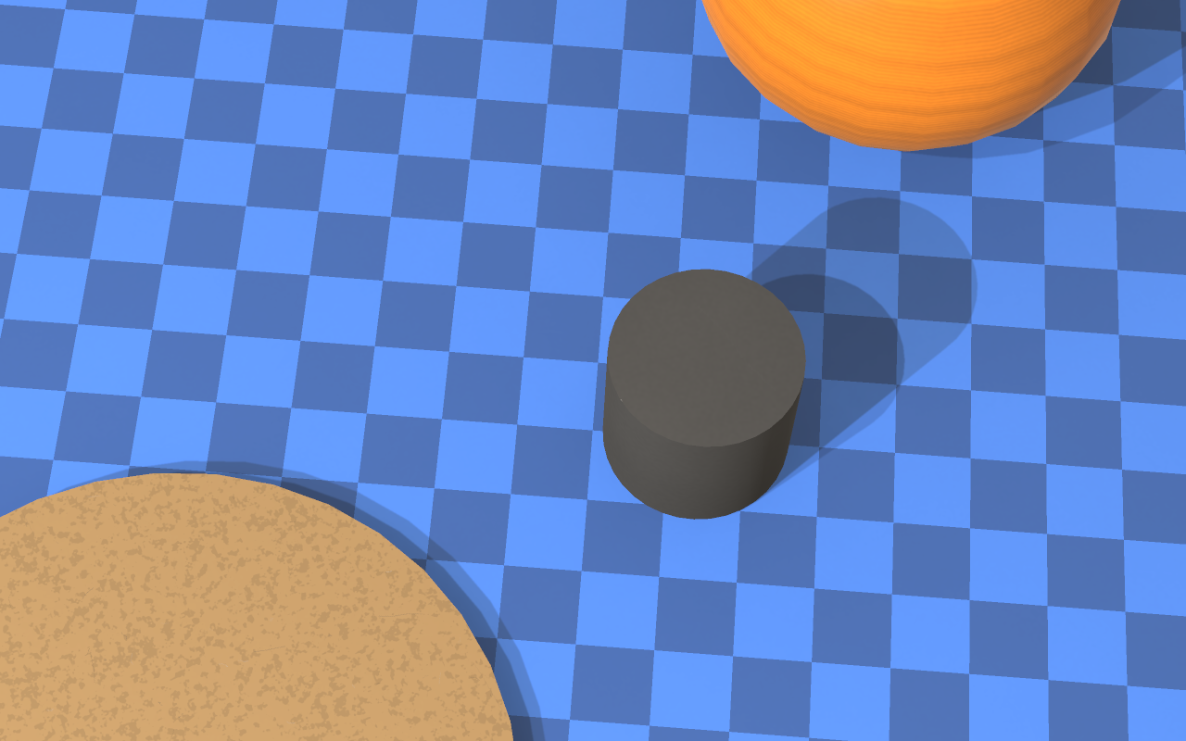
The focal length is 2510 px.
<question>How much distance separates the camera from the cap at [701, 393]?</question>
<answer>34.5 cm</answer>
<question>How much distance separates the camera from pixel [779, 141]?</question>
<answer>39.4 cm</answer>
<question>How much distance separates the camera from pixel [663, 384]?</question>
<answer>34.6 cm</answer>
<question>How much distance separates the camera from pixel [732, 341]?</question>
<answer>34.9 cm</answer>
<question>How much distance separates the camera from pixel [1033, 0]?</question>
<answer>34.9 cm</answer>
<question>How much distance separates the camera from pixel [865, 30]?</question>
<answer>35.0 cm</answer>
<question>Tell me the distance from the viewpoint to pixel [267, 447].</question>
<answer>36.9 cm</answer>
